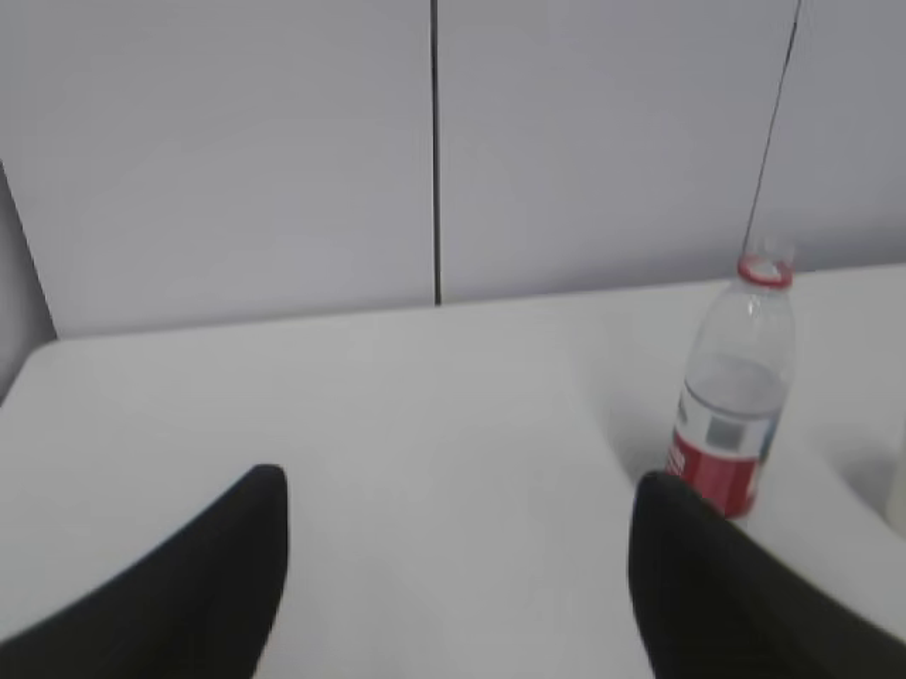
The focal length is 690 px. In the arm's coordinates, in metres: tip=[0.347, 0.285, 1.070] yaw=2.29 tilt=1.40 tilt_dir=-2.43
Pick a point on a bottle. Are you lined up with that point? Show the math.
Bottle: at (732, 392)
Where the gripper would land if lowered vertically: below the picture
Offset right in the picture: about 0.157 m
Offset up in the picture: about 0.226 m
Picture right, in the arm's axes = (cos(yaw), sin(yaw)) = (cos(2.29), sin(2.29)) = (-0.659, 0.752)
Picture up, in the arm's axes = (-sin(yaw), cos(yaw)) = (-0.752, -0.659)
Move = offset right * picture right + offset up * picture up = 0.157 * (-0.659, 0.752) + 0.226 * (-0.752, -0.659) = (-0.273, -0.031) m
Target = tip + move = (0.347, 0.285) + (-0.273, -0.031) = (0.074, 0.254) m
Length of the move = sqrt((-0.273)^2 + (-0.031)^2) = 0.275 m
Lined up (within 0.02 m)? 0.275 >= 0.02, so no
